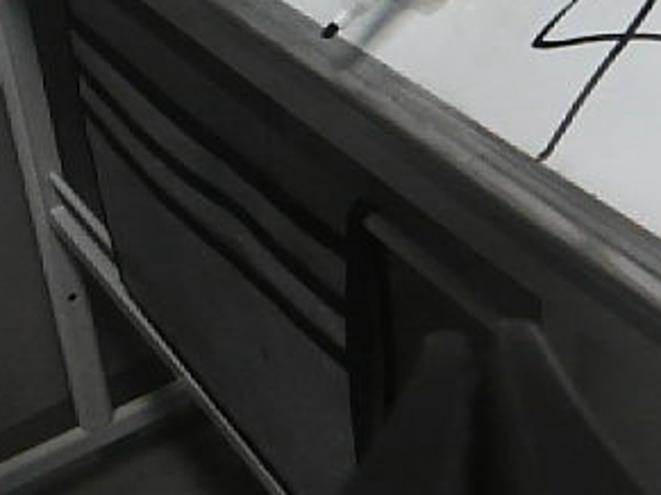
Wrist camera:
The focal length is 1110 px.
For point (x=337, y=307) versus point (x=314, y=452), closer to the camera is point (x=337, y=307).
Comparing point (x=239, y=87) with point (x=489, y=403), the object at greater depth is point (x=239, y=87).
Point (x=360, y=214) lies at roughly 57.6cm from the camera.
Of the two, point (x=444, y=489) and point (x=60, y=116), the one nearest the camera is point (x=444, y=489).
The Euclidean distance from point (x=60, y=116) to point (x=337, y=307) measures 52.5cm.
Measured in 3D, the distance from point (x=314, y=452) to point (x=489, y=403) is 67.0cm.
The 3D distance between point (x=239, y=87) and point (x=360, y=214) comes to 12.1cm.
